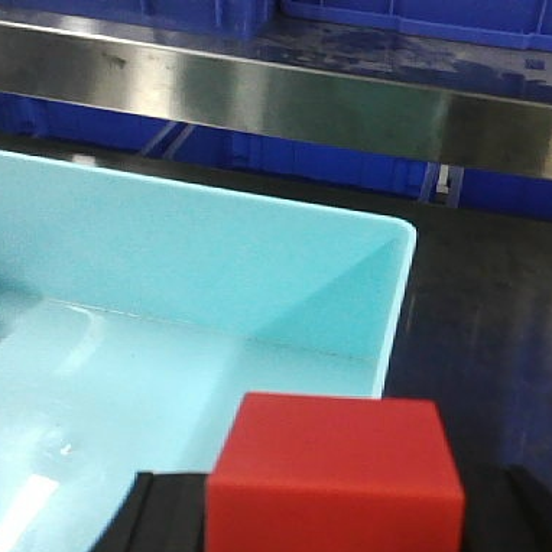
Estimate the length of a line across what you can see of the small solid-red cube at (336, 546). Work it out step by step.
True size ≈ 3.2 cm
Opposite edges: (207, 541), (458, 551)
Apparent size = √((458 − 207)² + (551 − 541)²) = 251 px
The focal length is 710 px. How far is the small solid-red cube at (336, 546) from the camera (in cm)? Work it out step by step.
Depth = focal length × true size ÷ apparent size = 710 × 3.2 ÷ 251 = 9.1 cm
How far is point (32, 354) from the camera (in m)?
0.429
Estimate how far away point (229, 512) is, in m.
0.088
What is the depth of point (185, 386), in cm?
41.5
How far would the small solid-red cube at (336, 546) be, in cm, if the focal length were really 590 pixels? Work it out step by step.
Depth = focal length × true size ÷ apparent size = 590 × 3.2 ÷ 251 = 7.5 cm
